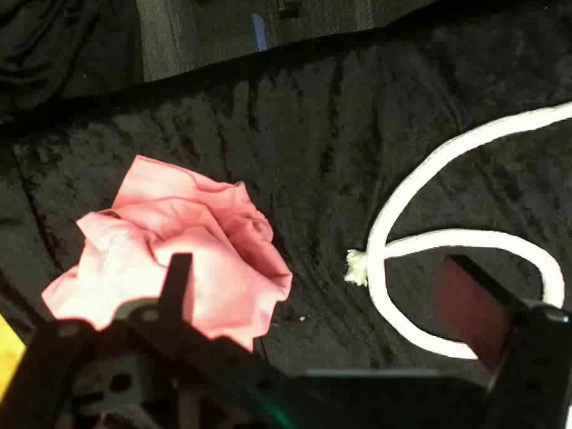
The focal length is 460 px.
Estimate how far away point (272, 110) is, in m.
0.362
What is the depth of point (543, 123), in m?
0.346
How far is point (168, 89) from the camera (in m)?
0.374
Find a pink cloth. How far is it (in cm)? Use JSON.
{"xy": [181, 213], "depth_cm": 36.0}
